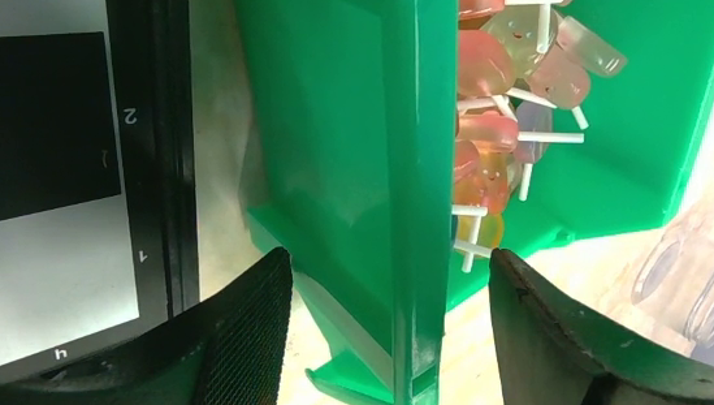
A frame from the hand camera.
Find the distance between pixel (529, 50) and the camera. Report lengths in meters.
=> 0.160 m
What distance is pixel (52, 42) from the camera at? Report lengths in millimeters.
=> 103 mm
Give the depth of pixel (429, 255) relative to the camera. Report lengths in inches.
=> 4.2 in
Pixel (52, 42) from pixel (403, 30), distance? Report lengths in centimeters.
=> 6.5 cm
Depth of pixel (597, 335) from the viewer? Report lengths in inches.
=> 3.4 in
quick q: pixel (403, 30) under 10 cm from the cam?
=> yes
